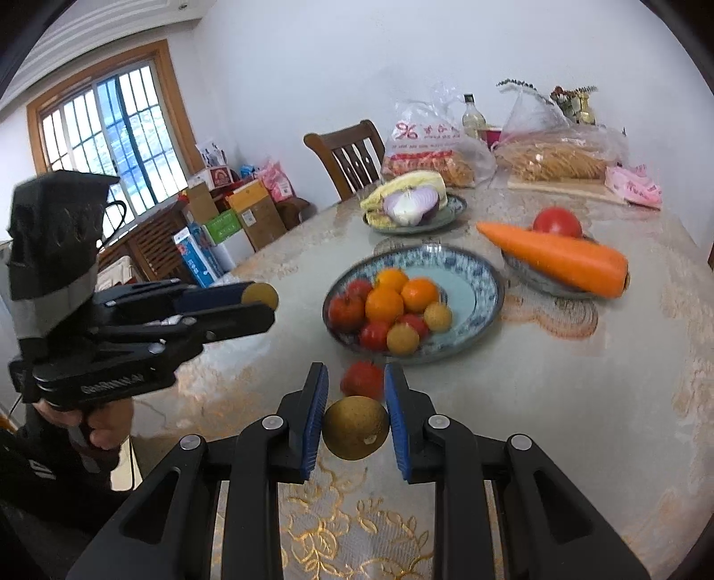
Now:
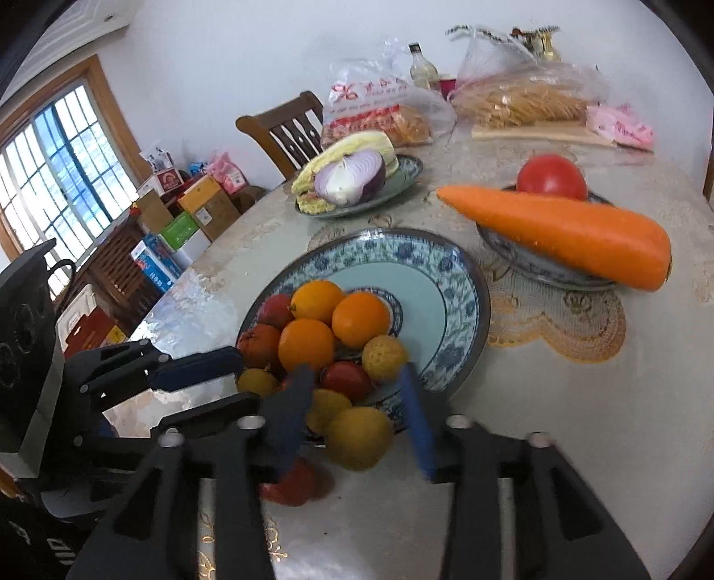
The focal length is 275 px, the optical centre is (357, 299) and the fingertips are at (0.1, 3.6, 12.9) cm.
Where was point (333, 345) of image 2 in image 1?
[403, 307]
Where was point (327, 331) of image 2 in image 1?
[399, 297]
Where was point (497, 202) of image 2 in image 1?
[514, 234]
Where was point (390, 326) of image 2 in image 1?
[439, 301]
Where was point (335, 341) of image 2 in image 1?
[403, 305]
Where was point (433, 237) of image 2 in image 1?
[471, 255]
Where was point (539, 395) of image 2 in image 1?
[531, 350]
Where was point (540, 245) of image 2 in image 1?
[540, 264]
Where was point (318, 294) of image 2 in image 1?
[393, 276]
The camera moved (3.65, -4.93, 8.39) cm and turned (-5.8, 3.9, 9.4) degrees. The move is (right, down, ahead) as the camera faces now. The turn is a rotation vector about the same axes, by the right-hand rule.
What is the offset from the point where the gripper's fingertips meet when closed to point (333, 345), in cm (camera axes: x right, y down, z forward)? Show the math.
Same point in image 1: (403, 307)
Lens distortion: small
Corrected for the turn = (403, 307) rotated by (5.8, -3.9, -9.4) degrees = (383, 273)
Shift in y = 273 - 345 = -72 px
Pixels from centre = 273 - 299 = -26 px
Depth = (focal length × move down - pixels from centre × move ahead) / shift = (275 × (-4.93) - (-26) × 8.39) / (-72) = (-1355.75 - (-218.14)) / (-72) = -1137.61 / (-72) = 15.8 cm
Right of the camera = (x - centre x) × depth / focal length = (333 - 357) × 15.8 / 275 = -1.4 cm
Down from the camera = (y - centre y) × depth / focal length = (345 - 299) × 15.8 / 275 = 2.6 cm
Offset = (right, down, depth) - fingertips = (-1.4, 2.6, 15.8) - (0.1, 3.6, 12.9) = (-1.5, -1.0, 2.9) cm
Between the fingers? no
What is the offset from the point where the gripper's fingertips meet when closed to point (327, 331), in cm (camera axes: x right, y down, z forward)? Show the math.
Same point in image 1: (399, 297)
Lens distortion: small
Corrected for the turn = (399, 297) rotated by (5.8, -3.9, -9.4) degrees = (377, 264)
Shift in y = 264 - 331 = -67 px
Pixels from centre = 264 - 299 = -35 px
Depth = (focal length × move down - pixels from centre × move ahead) / shift = (275 × (-4.93) - (-35) × 8.39) / (-67) = (-1355.75 - (-293.65)) / (-67) = -1062.1 / (-67) = 15.9 cm
Right of the camera = (x - centre x) × depth / focal length = (327 - 357) × 15.9 / 275 = -1.7 cm
Down from the camera = (y - centre y) × depth / focal length = (331 - 299) × 15.9 / 275 = 1.9 cm
Offset = (right, down, depth) - fingertips = (-1.7, 1.9, 15.9) - (0.1, 3.6, 12.9) = (-1.8, -1.7, 3.0) cm
Between the fingers? no
